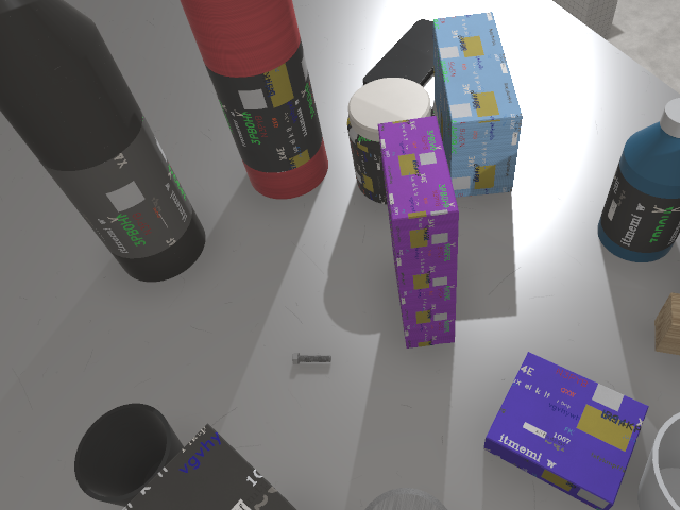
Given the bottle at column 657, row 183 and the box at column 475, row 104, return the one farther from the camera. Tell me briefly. Probably the box.
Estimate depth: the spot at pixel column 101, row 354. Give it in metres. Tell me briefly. Maybe 0.540 m.
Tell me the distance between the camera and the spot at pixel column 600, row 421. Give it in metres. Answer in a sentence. I'd estimate 0.412 m.
